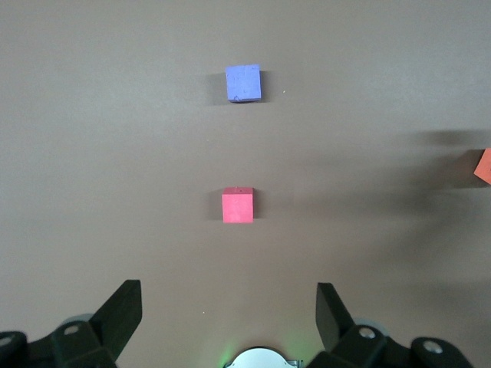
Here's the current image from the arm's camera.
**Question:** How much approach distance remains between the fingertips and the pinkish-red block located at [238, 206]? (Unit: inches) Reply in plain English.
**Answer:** 17 inches.

